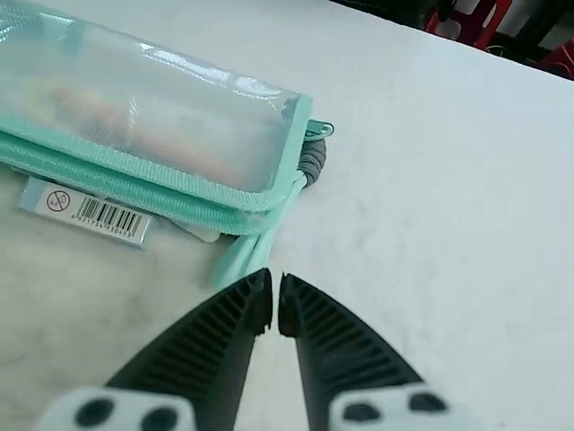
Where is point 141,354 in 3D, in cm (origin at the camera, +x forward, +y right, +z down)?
(9.1, -3.5, 3.1)

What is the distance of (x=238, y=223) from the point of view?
18.2 centimetres

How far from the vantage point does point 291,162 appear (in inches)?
8.40

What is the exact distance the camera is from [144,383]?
0.083 m

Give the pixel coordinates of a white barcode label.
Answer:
(85, 214)

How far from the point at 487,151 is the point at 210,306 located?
0.276m

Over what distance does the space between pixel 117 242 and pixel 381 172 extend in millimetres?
169

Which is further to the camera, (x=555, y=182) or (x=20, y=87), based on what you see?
(x=555, y=182)

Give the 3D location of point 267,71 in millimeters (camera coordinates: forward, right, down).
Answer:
(296, -21, -106)

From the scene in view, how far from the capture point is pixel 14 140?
180 mm

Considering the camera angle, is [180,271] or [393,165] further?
[393,165]

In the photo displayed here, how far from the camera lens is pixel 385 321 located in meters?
0.217

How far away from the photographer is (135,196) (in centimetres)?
18.0

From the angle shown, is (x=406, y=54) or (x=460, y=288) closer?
(x=460, y=288)

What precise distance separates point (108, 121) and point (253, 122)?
8.6cm

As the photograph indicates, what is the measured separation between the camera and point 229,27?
0.311 metres

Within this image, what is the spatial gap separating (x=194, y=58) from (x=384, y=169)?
0.152 m

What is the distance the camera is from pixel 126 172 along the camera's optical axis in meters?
0.174
